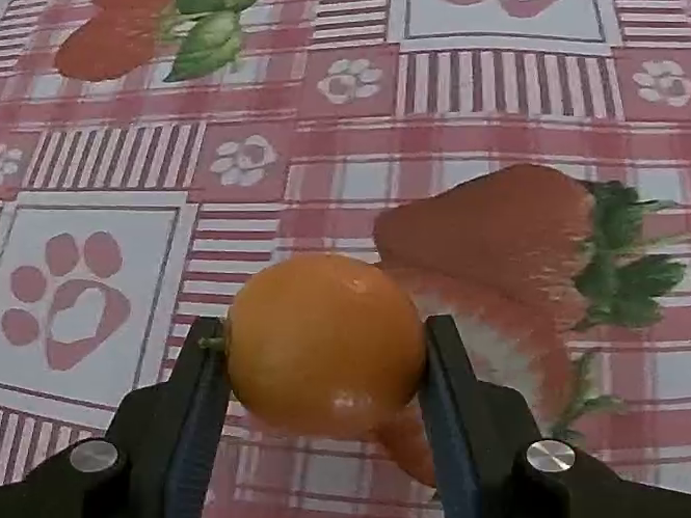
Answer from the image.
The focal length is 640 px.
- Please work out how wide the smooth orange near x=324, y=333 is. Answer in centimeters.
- Roughly 3.3 centimeters.
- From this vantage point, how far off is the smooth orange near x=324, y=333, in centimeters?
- Looks like 10.1 centimeters.
